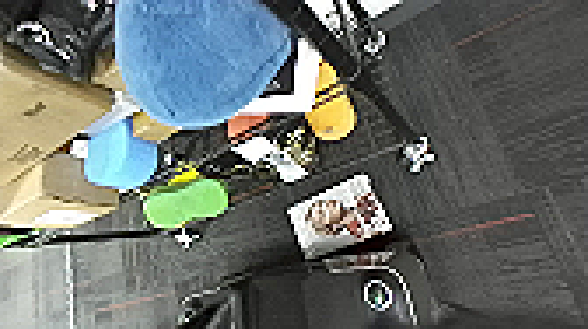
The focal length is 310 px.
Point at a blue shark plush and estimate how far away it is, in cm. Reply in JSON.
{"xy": [204, 47], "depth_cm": 24.0}
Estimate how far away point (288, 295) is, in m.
0.761
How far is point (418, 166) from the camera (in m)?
0.814
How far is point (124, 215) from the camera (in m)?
1.516
